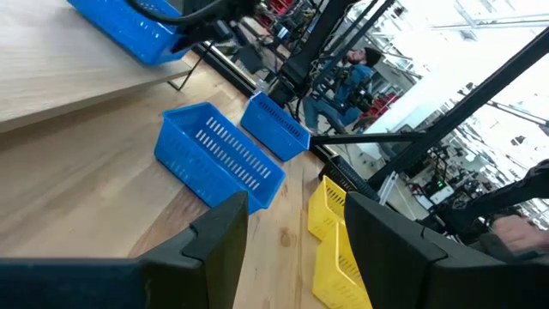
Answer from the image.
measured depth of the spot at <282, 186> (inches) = 20
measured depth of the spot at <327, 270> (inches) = 13
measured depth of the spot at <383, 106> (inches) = 142
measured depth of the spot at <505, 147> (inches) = 120
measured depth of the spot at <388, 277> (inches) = 3
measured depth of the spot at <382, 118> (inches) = 141
